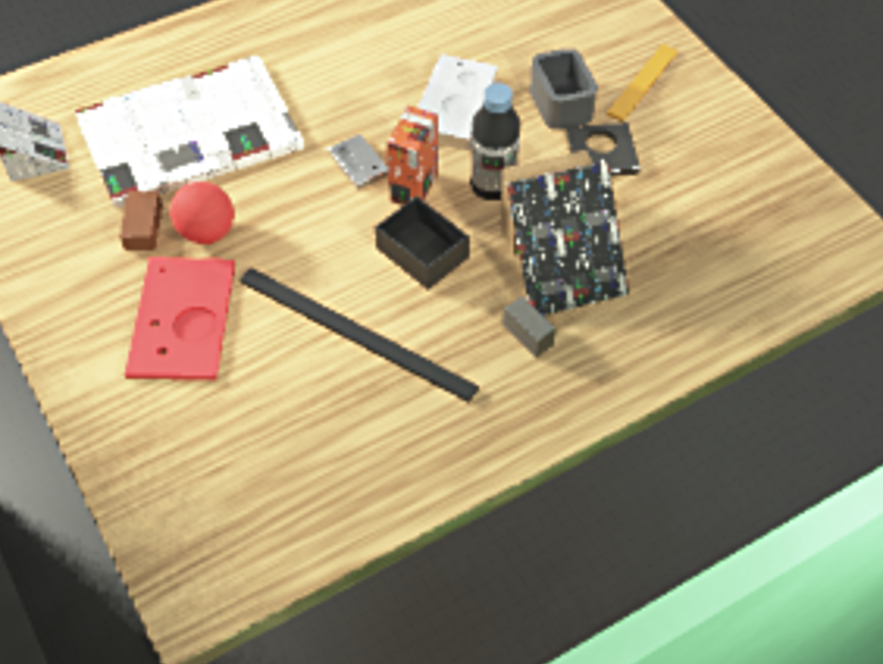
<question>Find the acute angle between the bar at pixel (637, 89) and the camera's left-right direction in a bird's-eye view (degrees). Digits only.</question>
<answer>57</answer>
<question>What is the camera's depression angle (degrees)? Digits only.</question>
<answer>54</answer>
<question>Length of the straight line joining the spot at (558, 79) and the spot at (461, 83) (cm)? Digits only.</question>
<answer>11.9</answer>
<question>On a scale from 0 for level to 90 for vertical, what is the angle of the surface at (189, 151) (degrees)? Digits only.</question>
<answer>0</answer>
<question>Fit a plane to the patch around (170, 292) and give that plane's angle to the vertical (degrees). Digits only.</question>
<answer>89</answer>
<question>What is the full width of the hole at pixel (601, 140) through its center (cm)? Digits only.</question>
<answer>3.7</answer>
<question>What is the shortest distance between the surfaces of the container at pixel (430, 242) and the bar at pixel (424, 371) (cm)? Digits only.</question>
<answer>7.9</answer>
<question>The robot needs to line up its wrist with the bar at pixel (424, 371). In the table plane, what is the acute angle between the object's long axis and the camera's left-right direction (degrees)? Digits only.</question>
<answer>32</answer>
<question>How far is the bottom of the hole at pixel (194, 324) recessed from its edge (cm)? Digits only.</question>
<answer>0.6</answer>
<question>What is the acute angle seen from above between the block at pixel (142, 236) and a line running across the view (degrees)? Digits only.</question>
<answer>90</answer>
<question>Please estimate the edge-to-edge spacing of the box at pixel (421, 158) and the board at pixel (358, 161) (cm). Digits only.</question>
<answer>1.6</answer>
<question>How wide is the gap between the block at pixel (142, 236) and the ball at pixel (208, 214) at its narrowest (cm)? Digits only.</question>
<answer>2.4</answer>
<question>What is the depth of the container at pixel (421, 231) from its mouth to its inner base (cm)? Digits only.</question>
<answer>3.5</answer>
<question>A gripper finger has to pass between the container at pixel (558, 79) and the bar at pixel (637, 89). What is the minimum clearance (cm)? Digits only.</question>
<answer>1.6</answer>
